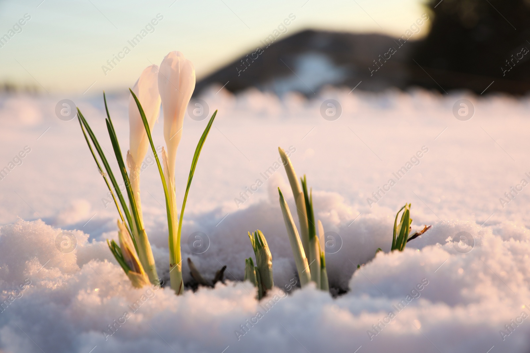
**Question:** Estimate how far from the lens the pale green sprout @ (312, 236) is. [mm]
**Answer:** 199 millimetres, roughly.

**Question:** wondering how long the white crocus flower @ (137, 126) is
[mm]
**Answer:** close to 71 millimetres

